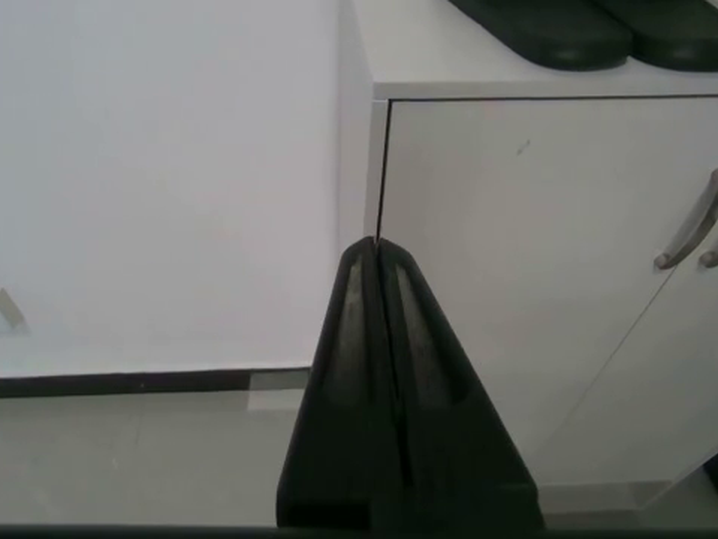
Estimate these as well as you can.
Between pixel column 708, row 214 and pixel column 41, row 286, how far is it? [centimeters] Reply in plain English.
Best guess: 77.1 cm.
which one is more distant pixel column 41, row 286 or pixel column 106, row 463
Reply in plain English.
Pixel column 106, row 463, by depth.
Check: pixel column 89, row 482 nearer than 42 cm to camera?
No
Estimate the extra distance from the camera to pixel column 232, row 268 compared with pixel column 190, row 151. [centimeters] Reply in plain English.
Roughly 12.8 cm.
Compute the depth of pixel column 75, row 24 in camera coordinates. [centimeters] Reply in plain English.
About 45.1 cm.
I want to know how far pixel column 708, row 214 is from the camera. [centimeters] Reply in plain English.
I'd estimate 32.1 cm.
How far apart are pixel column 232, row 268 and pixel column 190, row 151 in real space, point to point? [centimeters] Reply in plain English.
Looks like 18.7 cm.
